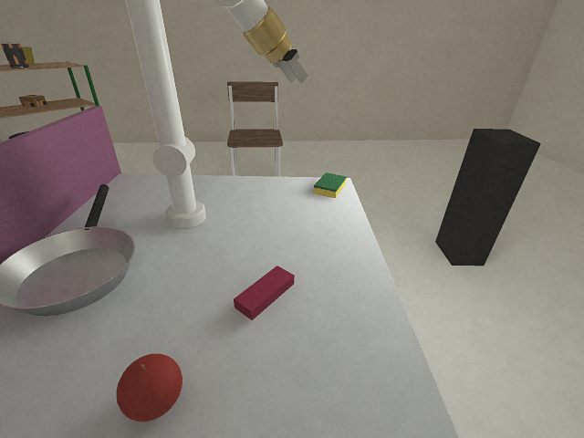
### How far away does the sponge at (329, 185) sit from the point where this was shot?
A. 37 inches
B. 128 inches
C. 69 inches
D. 237 inches
A

### How far does the pan at (67, 267) lie from the point of view of this shot?
A. 11 inches
B. 25 inches
C. 7 inches
D. 16 inches
B

### Find out if the block at (264, 292) is farther than 30 inches from the camera
A. No
B. Yes
A

